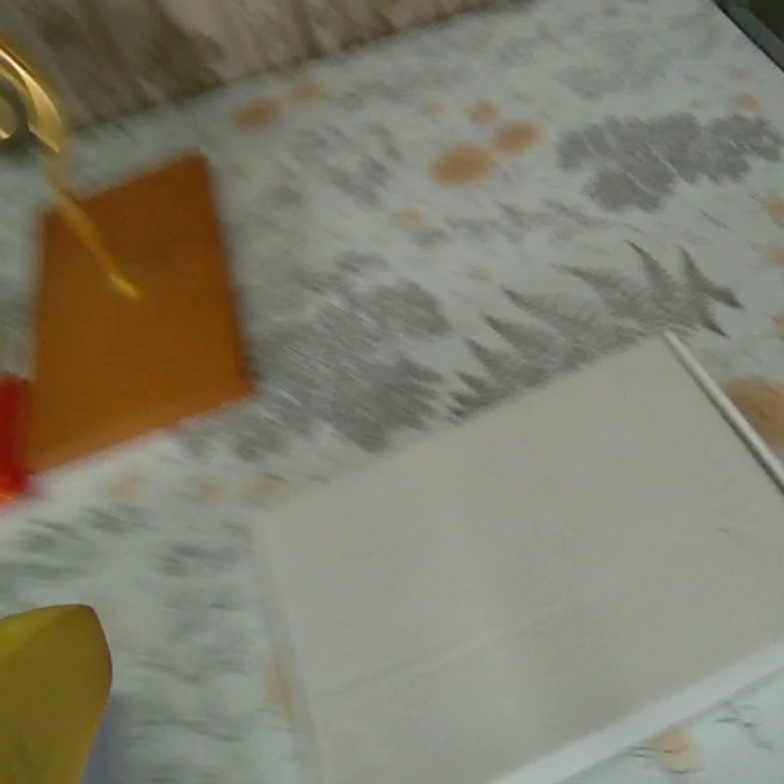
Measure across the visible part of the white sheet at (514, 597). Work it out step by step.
True size ≈ 19.8 cm
Edges: (292, 705), (783, 468)
Size in pixels = sqrt((783 - 292)^2 + (705 - 468)^2) = 545 px
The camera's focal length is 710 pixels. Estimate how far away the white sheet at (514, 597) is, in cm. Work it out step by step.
Distance from the camera = focal length * true size / size in pixels = 710 * 19.8 / 545 = 25.8 cm
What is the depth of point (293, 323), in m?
0.395
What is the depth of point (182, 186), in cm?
45.8
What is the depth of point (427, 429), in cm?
34.1
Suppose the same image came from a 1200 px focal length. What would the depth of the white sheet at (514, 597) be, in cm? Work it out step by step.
Distance from the camera = focal length * true size / size in pixels = 1200 * 19.8 / 545 = 43.6 cm
